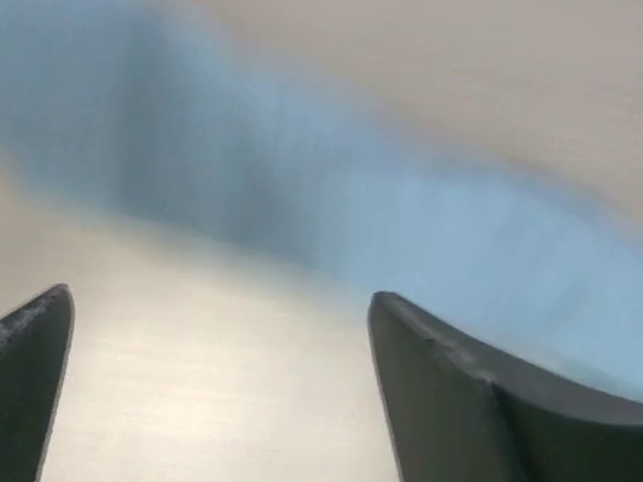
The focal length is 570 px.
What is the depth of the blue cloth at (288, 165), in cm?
46.0
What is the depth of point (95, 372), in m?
0.436
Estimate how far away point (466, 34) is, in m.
0.484
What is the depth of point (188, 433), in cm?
45.0
